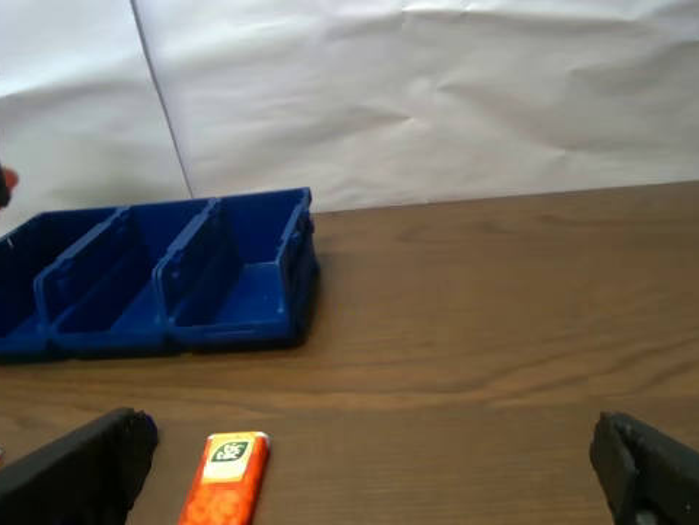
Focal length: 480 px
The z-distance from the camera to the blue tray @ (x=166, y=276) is 37 centimeters.
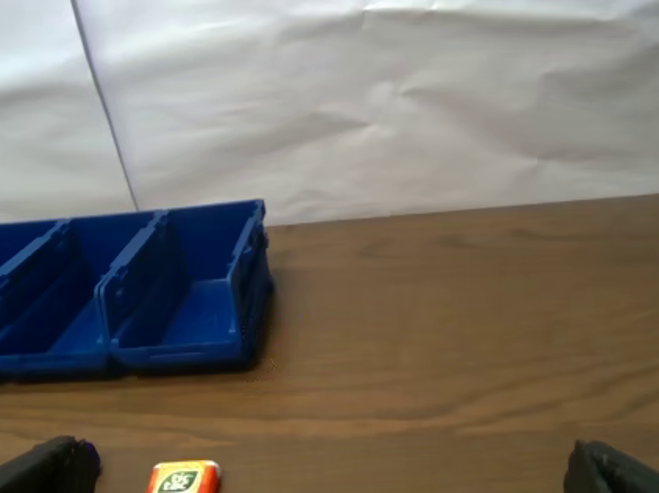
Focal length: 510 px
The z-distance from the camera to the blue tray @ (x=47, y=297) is 45 centimeters.
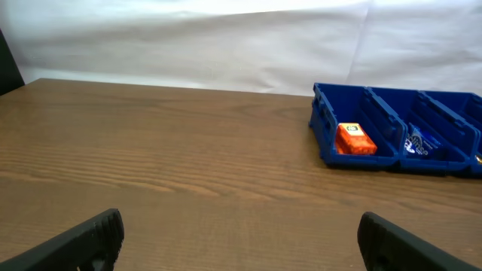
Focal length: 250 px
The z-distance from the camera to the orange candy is 36 centimeters.
